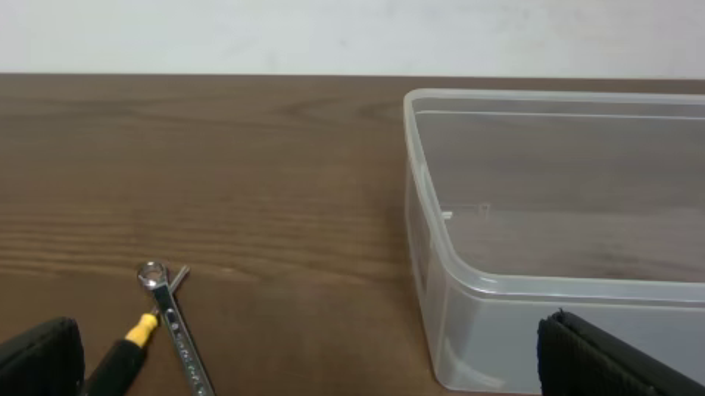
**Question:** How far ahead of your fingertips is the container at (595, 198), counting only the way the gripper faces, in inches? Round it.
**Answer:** 10 in

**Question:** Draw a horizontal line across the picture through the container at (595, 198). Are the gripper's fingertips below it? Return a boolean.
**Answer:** True

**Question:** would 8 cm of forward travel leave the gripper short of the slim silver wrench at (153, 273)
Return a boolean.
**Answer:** True

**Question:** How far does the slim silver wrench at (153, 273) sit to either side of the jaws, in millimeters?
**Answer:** 112 mm to the left

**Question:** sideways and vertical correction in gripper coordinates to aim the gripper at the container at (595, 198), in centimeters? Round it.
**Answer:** 22 cm to the right, 12 cm down

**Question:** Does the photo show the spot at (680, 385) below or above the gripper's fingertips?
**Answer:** Below

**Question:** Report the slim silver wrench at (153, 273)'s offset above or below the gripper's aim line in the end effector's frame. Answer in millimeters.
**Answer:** 144 mm down

